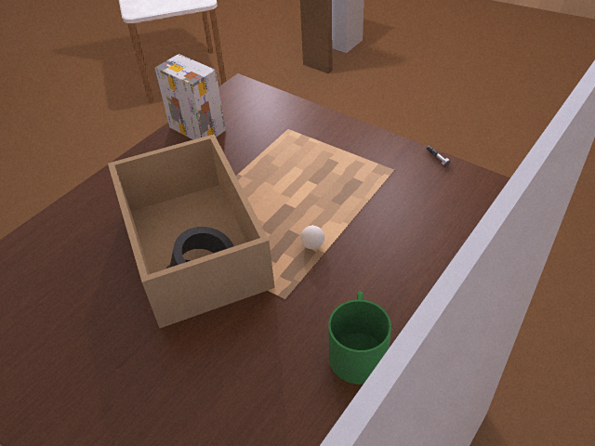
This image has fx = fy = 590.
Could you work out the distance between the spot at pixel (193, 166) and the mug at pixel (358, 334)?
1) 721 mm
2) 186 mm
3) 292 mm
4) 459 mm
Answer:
4
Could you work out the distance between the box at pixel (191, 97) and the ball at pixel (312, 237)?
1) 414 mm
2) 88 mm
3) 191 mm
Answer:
1
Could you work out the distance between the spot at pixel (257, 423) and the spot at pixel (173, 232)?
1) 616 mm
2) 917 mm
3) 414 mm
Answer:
3
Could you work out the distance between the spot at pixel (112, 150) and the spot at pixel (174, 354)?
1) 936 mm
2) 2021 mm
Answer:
2
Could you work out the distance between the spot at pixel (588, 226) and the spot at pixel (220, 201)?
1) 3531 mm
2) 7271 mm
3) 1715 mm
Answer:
3
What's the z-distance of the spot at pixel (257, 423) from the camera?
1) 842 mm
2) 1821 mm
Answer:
1
